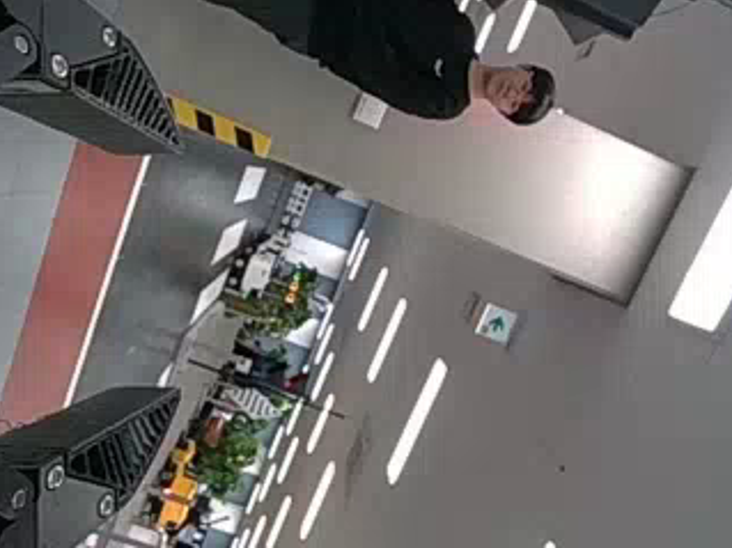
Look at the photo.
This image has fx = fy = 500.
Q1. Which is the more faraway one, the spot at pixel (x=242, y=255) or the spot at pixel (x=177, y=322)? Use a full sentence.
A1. From the camera's viewpoint, the farther of the spot at pixel (x=242, y=255) and the spot at pixel (x=177, y=322) is the spot at pixel (x=242, y=255).

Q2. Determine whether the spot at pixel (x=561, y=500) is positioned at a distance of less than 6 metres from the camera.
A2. yes

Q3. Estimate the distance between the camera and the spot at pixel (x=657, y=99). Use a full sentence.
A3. In this image, the depth of the spot at pixel (x=657, y=99) is roughly 2.91 metres.

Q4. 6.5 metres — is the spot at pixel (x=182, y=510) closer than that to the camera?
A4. no

